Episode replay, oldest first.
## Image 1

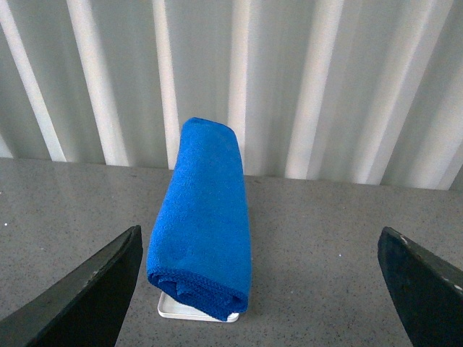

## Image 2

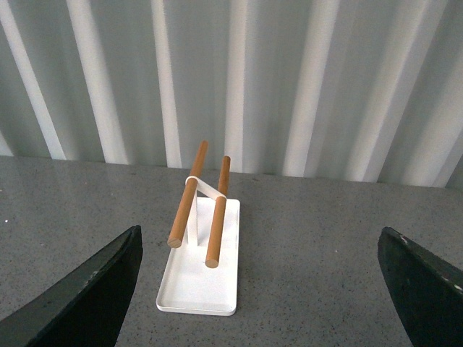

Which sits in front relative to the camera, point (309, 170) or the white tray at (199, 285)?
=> white tray at (199, 285)
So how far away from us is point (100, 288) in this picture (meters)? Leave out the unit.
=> 0.073
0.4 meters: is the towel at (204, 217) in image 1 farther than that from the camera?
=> no
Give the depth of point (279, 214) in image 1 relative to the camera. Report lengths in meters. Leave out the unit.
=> 0.559
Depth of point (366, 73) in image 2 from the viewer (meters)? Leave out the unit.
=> 0.575
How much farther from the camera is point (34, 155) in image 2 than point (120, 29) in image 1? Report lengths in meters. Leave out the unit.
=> 0.199
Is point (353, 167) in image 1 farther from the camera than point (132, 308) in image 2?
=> yes
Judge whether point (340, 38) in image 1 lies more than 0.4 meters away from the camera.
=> yes
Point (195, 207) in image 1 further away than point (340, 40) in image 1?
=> no
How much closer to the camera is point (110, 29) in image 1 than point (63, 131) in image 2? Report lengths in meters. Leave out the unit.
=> 0.139
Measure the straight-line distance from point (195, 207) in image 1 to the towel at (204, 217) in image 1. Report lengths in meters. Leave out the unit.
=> 0.016
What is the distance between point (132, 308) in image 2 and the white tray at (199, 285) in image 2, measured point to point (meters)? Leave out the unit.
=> 0.091
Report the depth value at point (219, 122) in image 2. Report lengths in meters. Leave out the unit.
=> 0.662
